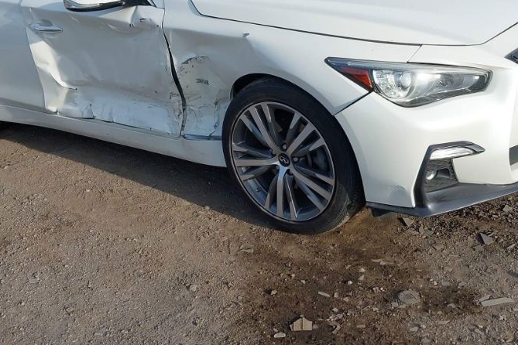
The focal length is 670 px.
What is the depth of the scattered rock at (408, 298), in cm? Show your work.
Endpoints: (397, 298), (420, 298)
Actual size: about 10.2 cm
Size in pixels = 420 - 397 = 23 px
Depth = focal length * actual size / size in pixels = 670 * 10.2 / 23 = 297.1 cm
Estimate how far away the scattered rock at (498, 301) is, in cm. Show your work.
Endpoints: (480, 304), (512, 298)
Actual size: about 13.5 cm
Size in pixels = sqrt((512 - 480)^2 + (304 - 298)^2) = 33 px
Depth = focal length * actual size / size in pixels = 670 * 13.5 / 33 = 274.1 cm
